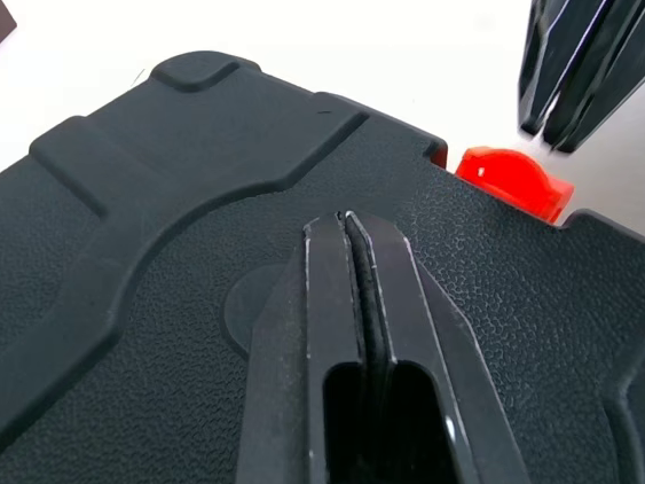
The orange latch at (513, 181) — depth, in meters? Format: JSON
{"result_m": 0.125}
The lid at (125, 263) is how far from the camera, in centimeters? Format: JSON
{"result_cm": 10.9}
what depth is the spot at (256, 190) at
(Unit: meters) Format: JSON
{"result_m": 0.122}
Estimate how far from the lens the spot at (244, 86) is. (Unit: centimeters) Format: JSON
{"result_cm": 16.6}
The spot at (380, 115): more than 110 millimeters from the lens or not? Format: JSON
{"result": true}
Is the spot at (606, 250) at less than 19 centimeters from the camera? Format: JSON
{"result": true}
